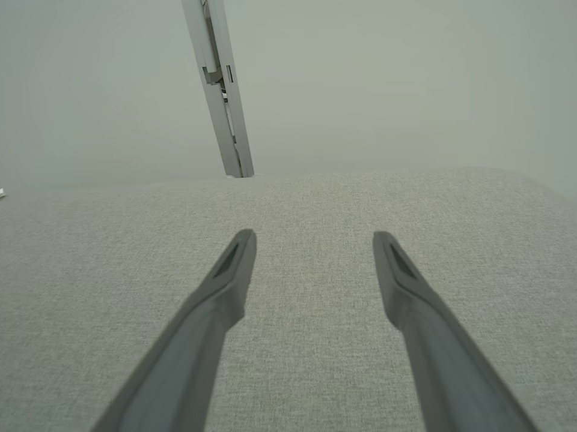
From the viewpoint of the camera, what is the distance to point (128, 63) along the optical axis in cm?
66.3

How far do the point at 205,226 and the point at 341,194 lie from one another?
0.175 metres

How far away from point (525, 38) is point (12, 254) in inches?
36.88

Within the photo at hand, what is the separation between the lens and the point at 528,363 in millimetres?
182

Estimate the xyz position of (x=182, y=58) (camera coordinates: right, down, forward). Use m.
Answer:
(-0.230, -0.344, 0.649)

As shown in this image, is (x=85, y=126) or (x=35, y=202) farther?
(x=85, y=126)

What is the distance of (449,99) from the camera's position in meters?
0.648

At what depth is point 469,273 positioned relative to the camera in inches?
9.77

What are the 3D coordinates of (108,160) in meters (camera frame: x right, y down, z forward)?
(-0.471, -0.146, 0.794)

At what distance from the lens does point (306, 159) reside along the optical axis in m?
0.754

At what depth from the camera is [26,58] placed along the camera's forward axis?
667 millimetres

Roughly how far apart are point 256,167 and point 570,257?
647mm

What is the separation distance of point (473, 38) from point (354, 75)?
25.1 centimetres

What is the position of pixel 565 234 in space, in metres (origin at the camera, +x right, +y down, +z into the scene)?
(0.286, 0.020, 0.284)

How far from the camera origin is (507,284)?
23.5 cm

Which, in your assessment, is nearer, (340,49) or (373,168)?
(340,49)

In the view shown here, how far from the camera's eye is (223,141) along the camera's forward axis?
74.7 centimetres

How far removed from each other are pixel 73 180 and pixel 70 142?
0.114 m

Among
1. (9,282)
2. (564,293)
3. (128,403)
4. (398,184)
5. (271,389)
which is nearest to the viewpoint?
(128,403)

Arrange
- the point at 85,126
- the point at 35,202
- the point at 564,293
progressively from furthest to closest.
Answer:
the point at 85,126 → the point at 35,202 → the point at 564,293

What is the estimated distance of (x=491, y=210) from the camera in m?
0.328

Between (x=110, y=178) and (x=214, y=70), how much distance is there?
420mm

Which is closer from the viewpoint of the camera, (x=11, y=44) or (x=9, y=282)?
(x=9, y=282)
